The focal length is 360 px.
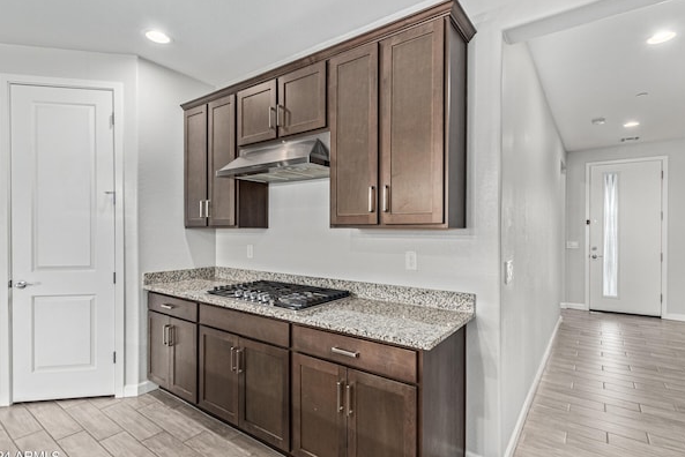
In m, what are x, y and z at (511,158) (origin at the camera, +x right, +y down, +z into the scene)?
(1.03, -0.43, 2.22)

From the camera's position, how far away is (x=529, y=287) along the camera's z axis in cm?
284

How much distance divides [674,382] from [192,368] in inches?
162

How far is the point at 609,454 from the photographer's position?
2194 mm

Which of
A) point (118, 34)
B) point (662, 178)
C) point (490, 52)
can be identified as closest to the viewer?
point (490, 52)

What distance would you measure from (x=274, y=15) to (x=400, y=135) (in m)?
1.25

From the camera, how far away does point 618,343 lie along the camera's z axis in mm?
4313

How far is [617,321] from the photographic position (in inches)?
210

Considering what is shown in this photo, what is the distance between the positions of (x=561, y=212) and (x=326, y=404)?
17.0ft

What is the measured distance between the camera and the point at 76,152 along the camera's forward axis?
2922 mm

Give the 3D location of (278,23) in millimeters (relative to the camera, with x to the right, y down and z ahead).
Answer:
(-432, -1395, 2505)

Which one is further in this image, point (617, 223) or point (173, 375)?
point (617, 223)

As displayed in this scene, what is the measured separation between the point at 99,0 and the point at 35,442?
278 cm

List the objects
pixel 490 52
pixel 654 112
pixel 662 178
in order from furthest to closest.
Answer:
pixel 662 178, pixel 654 112, pixel 490 52

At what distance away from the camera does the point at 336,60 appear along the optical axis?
225 centimetres

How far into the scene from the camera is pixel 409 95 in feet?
6.37

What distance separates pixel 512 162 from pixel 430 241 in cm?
72

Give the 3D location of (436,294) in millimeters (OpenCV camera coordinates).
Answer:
(564, 401, 2179)

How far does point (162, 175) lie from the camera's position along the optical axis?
3.22 metres

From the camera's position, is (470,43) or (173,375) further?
(173,375)

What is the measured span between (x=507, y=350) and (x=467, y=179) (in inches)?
40.8

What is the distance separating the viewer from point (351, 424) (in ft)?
5.78

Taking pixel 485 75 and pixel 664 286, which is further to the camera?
pixel 664 286
